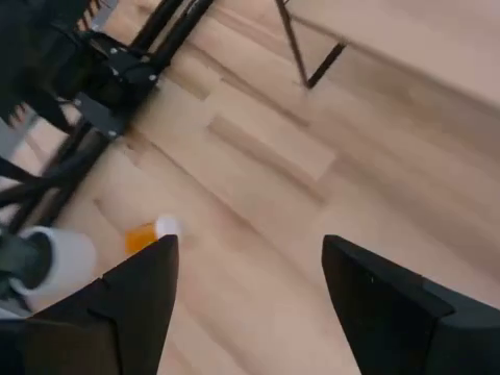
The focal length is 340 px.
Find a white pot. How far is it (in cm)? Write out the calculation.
Location: (73, 250)
Edges: (47, 295), (61, 231)
Span in pixels = √((61 - 47)² + (295 - 231)²) = 66 px
Real span ≈ 9.0 cm
Distance = focal length × real span / span in pixels = 340 × 9.0 / 66 = 46.4 cm
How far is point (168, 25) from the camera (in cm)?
54.9
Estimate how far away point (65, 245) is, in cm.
46.9
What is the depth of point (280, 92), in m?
0.46
